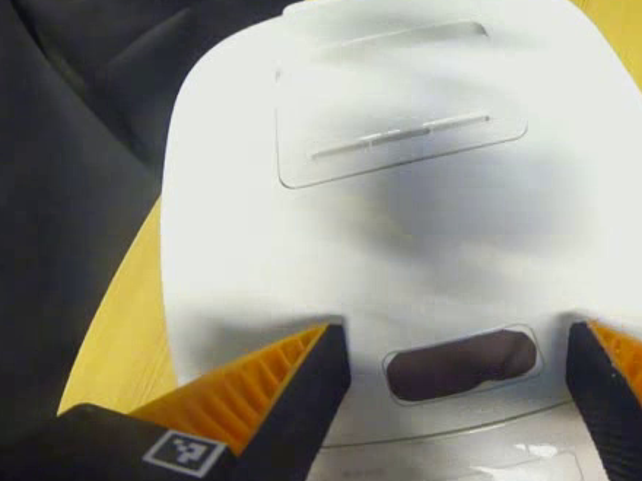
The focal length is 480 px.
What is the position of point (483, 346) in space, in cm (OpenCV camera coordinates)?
(5.6, 4.6, 16.1)

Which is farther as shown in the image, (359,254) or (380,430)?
(359,254)

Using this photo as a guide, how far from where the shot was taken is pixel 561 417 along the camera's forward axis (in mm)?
143

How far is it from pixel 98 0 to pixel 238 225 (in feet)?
2.00

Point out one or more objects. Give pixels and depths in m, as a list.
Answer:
- dark oval lid button [460, 363]: 0.162 m
- white rice cooker [458, 190]: 0.185 m

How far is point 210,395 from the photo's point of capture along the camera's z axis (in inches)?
4.87

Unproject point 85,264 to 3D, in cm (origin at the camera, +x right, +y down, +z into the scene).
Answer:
(-46.0, 7.6, 82.9)

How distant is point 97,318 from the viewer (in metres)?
0.44

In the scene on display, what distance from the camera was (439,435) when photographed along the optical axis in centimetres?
15.5

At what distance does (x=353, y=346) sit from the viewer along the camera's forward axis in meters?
0.18

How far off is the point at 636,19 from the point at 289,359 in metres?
0.52

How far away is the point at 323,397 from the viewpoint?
0.15m

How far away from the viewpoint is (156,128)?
0.77 metres

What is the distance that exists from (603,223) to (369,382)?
0.12 meters

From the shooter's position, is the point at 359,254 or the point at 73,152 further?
the point at 73,152

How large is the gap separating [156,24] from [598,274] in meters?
0.73

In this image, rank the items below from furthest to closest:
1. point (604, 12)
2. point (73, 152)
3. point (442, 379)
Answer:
point (73, 152) > point (604, 12) > point (442, 379)

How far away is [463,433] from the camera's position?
0.15 metres
